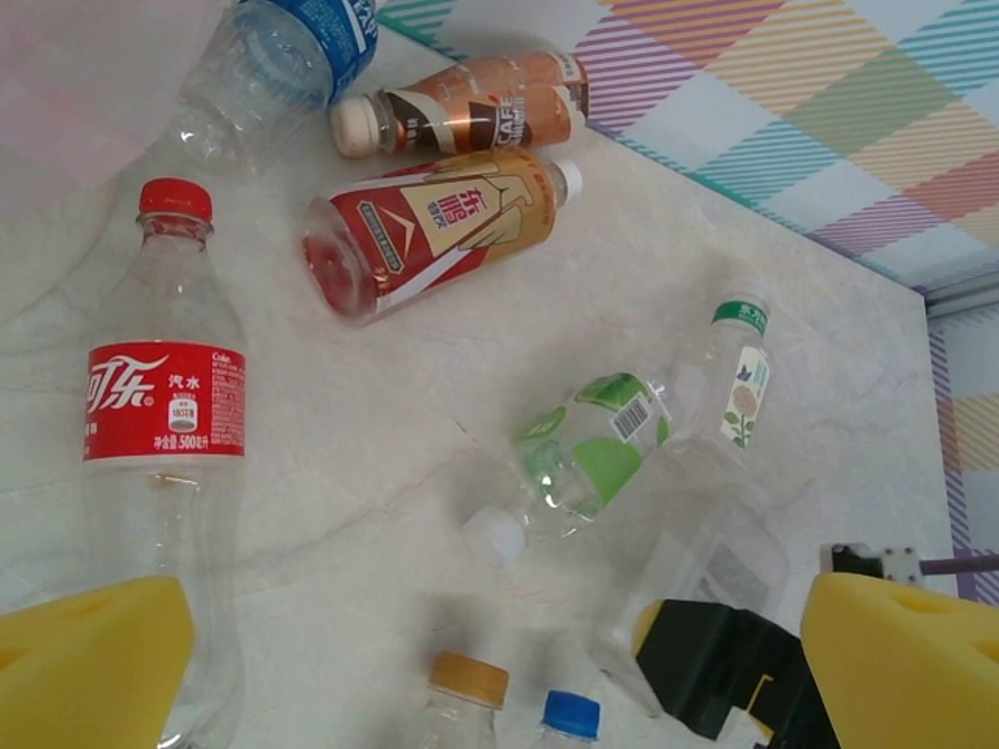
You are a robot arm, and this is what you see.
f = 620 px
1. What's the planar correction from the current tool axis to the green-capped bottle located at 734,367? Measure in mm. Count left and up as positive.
(-170, -109)
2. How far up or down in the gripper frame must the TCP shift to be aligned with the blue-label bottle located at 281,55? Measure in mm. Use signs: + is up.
84
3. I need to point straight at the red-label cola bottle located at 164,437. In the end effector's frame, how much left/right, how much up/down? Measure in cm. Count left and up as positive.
(12.7, -5.3)
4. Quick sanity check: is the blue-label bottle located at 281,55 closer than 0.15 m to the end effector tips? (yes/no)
no
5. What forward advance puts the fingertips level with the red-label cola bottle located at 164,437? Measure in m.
0.135
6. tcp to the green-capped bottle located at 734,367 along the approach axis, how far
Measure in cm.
31.7
